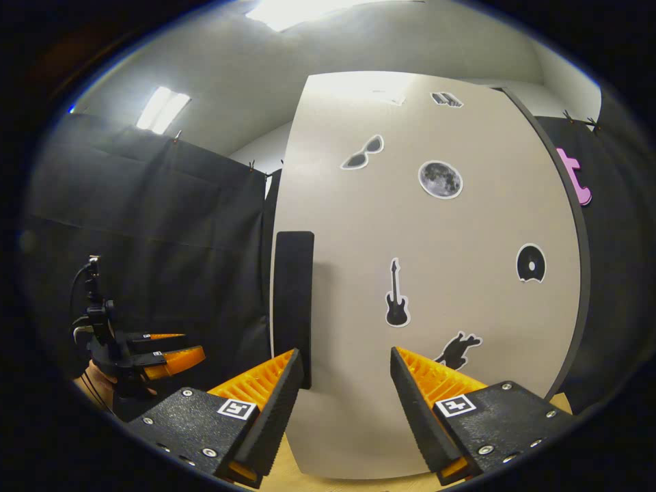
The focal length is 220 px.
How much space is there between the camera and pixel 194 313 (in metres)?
1.039

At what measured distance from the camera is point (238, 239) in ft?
4.086

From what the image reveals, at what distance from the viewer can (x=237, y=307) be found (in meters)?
1.101

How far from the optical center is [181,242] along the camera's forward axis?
1.092m

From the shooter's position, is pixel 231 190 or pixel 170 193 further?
pixel 231 190

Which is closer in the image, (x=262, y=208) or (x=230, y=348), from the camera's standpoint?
(x=230, y=348)

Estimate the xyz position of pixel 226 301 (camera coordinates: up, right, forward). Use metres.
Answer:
(-0.343, -0.573, 1.102)

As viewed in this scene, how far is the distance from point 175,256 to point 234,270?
1.275 feet

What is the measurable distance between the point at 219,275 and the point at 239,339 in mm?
431

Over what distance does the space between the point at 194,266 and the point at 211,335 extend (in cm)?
45.4

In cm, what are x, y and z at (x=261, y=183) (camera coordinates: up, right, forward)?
(54.4, -51.7, 157.5)

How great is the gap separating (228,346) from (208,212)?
2.960 ft

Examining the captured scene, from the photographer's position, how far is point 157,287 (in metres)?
0.932

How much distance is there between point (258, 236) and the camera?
132.5cm

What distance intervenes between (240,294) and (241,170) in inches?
40.55

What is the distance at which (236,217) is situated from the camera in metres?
1.290

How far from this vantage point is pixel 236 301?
3.637ft

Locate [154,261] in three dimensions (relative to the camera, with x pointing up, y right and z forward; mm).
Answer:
(-91, -1008, 977)

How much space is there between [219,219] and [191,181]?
0.341 m

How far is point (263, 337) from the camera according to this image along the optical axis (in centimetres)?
107.7

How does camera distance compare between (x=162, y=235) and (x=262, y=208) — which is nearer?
(x=162, y=235)
